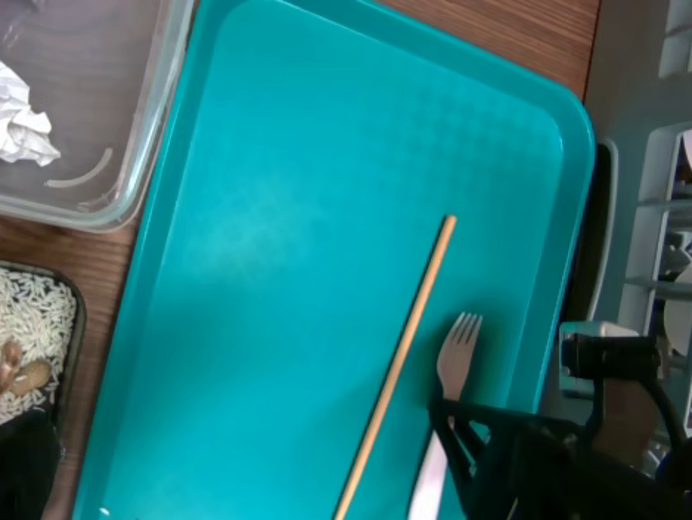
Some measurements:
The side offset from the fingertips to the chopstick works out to 4.5 inches right.
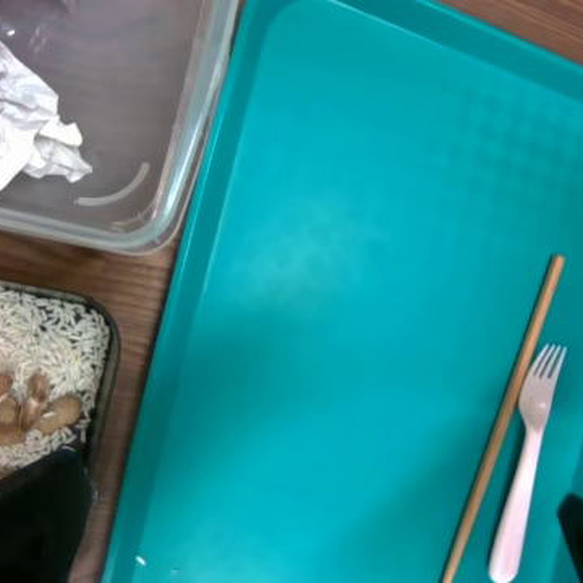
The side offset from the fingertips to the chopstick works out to 4.4 inches right.
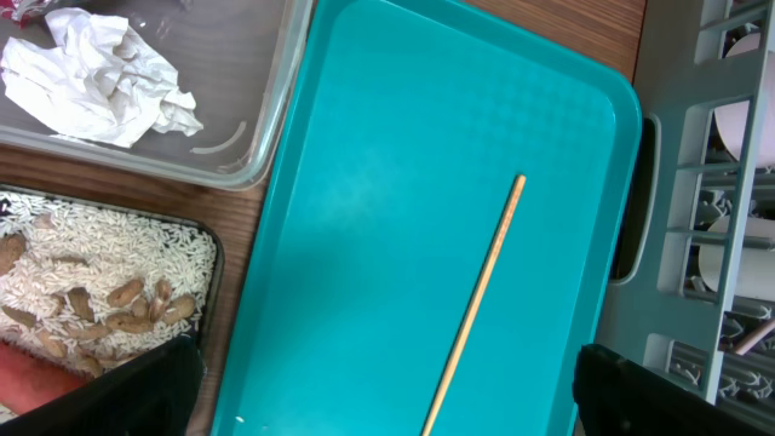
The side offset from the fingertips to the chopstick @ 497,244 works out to 3.6 inches right.
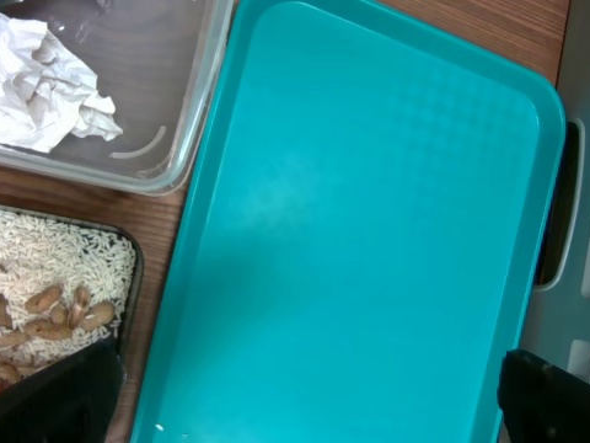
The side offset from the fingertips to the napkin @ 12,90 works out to 6.3 inches left.
